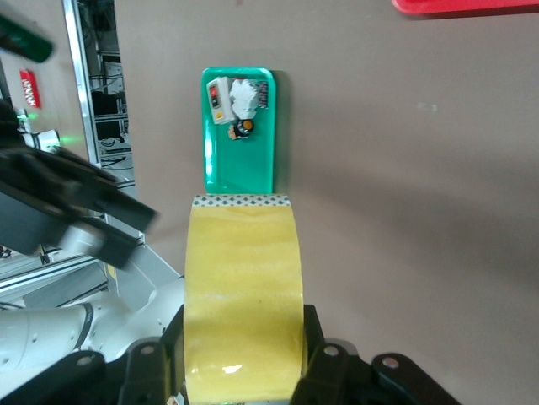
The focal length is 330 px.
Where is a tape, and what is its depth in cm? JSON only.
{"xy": [244, 287], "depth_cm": 15.4}
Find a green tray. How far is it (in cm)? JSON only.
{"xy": [238, 166], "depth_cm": 82.0}
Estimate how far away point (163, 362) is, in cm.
11.0
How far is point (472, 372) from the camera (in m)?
0.521
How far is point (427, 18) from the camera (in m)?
0.454
